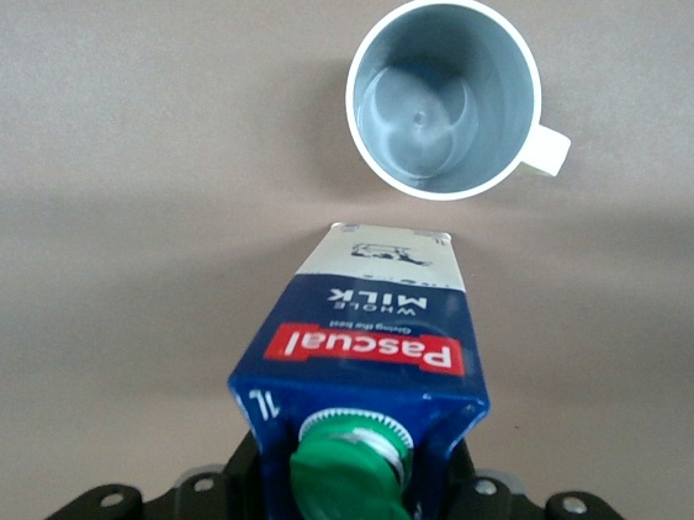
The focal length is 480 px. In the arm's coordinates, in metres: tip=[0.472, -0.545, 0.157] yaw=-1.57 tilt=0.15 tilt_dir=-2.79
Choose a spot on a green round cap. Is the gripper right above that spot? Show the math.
Green round cap: at (347, 481)
Spot straight below the gripper: (357, 460)
Error right in the picture ≈ -0.001 m
Error up in the picture ≈ 0.026 m, after correcting for the viewing angle (in raw pixels, the point is below the landing spot)
Picture right, in the arm's axes = (cos(yaw), sin(yaw)) = (cos(-1.57), sin(-1.57)) = (0.001, -1.000)
Picture up, in the arm's axes = (-sin(yaw), cos(yaw)) = (1.000, 0.001)
Move = error right × picture right + error up × picture up = -0.001 × (0.001, -1.000) + 0.026 × (1.000, 0.001) = (0.026, 0.001) m
New position = tip + move = (0.472, -0.545) + (0.026, 0.001) = (0.498, -0.544) m
Length of the move = √(0.026² + 0.001²) = 0.026 m
Lined up (within 0.02 m)? 0.026 ≥ 0.02, so no
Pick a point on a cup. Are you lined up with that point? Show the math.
Cup: at (445, 93)
Spot straight below the gripper: (357, 460)
Error right in the picture ≈ 0.056 m
Error up in the picture ≈ 0.141 m
Picture right, in the arm's axes = (cos(yaw), sin(yaw)) = (cos(-1.57), sin(-1.57)) = (0.001, -1.000)
Picture up, in the arm's axes = (-sin(yaw), cos(yaw)) = (1.000, 0.001)
Move = error right × picture right + error up × picture up = 0.056 × (0.001, -1.000) + 0.141 × (1.000, 0.001) = (0.141, -0.056) m
New position = tip + move = (0.472, -0.545) + (0.141, -0.056) = (0.613, -0.601) m
Length of the move = √(0.141² + (-0.056)²) = 0.152 m
Lined up (within 0.02 m)? 0.152 ≥ 0.02, so no
